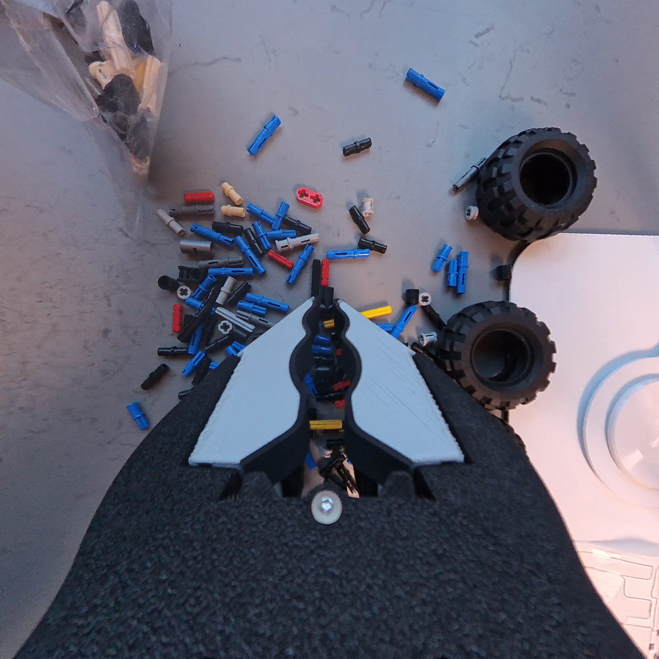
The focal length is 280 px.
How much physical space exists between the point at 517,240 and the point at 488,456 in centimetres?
13.7

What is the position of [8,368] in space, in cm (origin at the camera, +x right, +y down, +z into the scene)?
(-17.5, 2.1, 15.0)

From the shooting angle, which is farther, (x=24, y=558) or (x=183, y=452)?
(x=24, y=558)

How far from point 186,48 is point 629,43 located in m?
0.260

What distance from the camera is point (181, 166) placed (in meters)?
0.154

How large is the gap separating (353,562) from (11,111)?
10.11 inches

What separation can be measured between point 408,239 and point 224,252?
106 millimetres

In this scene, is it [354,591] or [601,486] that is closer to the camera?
[354,591]

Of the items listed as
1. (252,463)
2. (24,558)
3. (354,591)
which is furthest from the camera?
(24,558)

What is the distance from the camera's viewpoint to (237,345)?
0.153 m

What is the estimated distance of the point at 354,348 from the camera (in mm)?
100

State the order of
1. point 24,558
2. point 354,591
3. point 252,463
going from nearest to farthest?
point 354,591 < point 252,463 < point 24,558

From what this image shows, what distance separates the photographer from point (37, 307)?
151 mm

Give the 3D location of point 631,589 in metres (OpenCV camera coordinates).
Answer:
(0.173, 0.149, 0.158)

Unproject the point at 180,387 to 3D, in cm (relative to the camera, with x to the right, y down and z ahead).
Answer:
(-8.4, 3.2, 15.5)

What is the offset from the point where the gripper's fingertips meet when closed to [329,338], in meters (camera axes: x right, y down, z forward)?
(0.000, 0.020, 0.003)

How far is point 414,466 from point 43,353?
19.8cm

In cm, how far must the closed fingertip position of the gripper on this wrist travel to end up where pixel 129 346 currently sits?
11.4

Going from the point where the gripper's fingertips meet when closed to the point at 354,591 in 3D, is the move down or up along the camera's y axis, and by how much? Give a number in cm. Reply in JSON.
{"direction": "down", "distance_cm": 5.4}

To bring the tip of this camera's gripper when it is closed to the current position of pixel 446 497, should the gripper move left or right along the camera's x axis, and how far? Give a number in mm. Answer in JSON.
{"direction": "right", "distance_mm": 24}

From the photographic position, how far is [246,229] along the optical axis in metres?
0.152

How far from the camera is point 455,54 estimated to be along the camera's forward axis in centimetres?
16.1

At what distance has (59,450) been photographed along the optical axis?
152 mm

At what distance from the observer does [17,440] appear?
15.1cm

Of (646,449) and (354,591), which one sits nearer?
(354,591)

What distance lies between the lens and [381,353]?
0.320 ft

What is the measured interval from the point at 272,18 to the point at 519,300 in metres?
0.213
